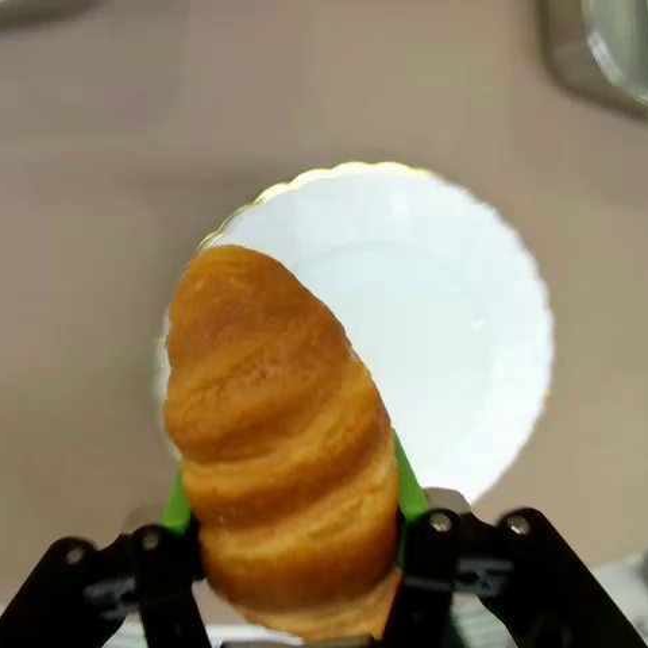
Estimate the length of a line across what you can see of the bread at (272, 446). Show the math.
Real size ~ 4.8 cm
Endpoints: (182, 471), (386, 417)
Apparent size = sqrt((386 - 182)**2 + (471 - 417)**2) = 211 px
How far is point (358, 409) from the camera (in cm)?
10.2
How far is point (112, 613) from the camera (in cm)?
9.5
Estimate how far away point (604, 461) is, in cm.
30.5
